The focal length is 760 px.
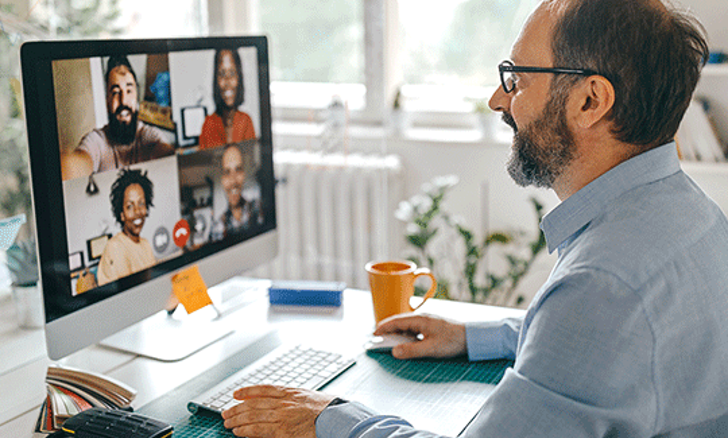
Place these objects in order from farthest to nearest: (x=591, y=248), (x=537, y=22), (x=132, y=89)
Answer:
(x=132, y=89) > (x=537, y=22) > (x=591, y=248)

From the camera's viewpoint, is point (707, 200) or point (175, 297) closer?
point (707, 200)

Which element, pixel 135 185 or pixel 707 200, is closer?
pixel 707 200

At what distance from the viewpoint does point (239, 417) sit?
1019 mm

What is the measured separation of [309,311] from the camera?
1525 millimetres

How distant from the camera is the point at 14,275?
143cm

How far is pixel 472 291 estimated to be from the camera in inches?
103

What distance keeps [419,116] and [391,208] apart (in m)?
0.43

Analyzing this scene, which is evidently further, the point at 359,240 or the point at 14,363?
the point at 359,240

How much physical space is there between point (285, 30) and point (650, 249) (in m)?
2.74

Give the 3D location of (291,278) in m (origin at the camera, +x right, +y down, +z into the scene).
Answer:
(-0.30, 0.25, 3.20)

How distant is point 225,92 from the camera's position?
144 cm

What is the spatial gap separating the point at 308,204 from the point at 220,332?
169cm

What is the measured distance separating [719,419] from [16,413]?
3.06ft

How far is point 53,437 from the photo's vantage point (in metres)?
1.02

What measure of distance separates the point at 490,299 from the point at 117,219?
6.09 ft

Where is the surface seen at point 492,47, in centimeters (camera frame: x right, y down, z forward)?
(51, -67, 301)

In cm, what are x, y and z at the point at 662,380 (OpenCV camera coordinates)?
(31, 17, 79)

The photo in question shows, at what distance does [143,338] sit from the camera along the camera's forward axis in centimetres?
138

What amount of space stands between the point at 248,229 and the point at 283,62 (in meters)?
1.95

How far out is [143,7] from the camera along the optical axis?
2.71 m

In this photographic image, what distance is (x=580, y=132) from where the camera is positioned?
97 cm

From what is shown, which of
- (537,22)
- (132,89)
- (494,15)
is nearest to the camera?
(537,22)
